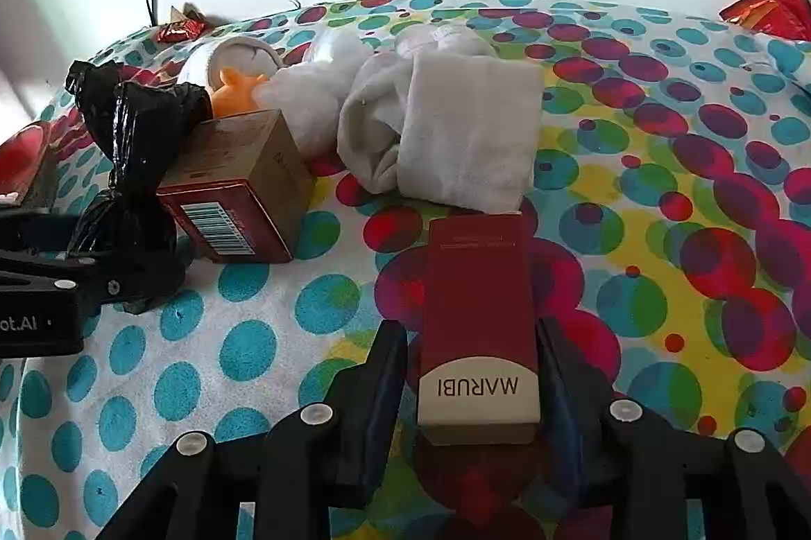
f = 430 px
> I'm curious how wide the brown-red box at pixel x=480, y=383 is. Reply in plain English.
About 2.7cm, judging by the image.
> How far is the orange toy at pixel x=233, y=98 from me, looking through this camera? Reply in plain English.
I'd estimate 16.5cm.
